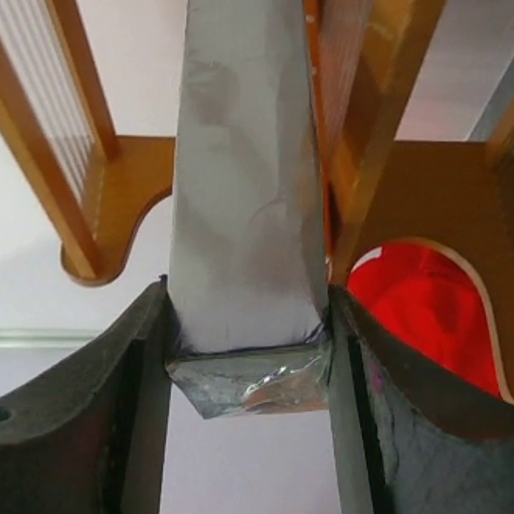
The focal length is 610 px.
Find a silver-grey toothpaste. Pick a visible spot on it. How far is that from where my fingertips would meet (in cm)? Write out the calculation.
Where the fingertips would meet: at (251, 296), depth ≈ 14.9 cm
Silver-grey toothpaste: at (244, 146), depth ≈ 15.3 cm
Forward = object depth − fingertip depth = 15.3 − 14.9 = 0.4 cm
Right of the fingertips ≈ -0.2 cm
Down from the fingertips ≈ -3.7 cm
Total distance = √(forward² + right² + down²) = √(0.4² + (-0.2)² + (-3.7)²) = 3.7 cm
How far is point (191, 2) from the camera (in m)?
0.185
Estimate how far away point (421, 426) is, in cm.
6.5
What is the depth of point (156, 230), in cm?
71.8
